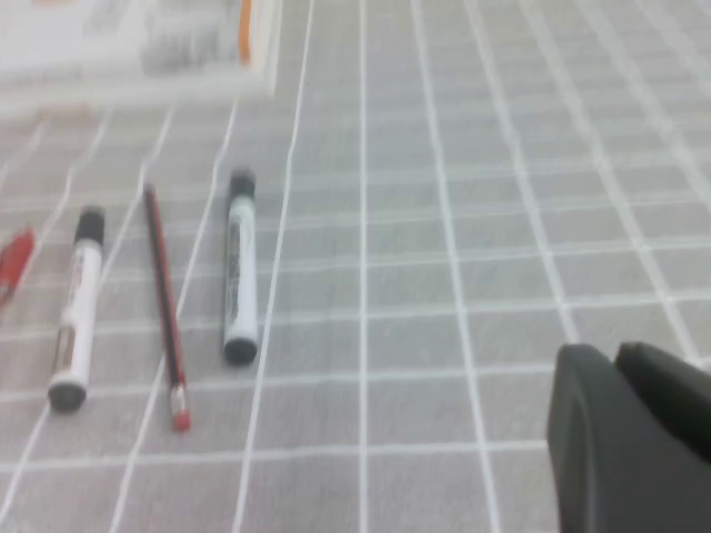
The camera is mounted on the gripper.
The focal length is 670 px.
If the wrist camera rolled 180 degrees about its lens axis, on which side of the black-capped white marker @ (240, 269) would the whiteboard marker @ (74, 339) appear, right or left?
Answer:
Right.
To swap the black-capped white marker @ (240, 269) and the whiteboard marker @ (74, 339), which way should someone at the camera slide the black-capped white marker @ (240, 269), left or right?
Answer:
Left.
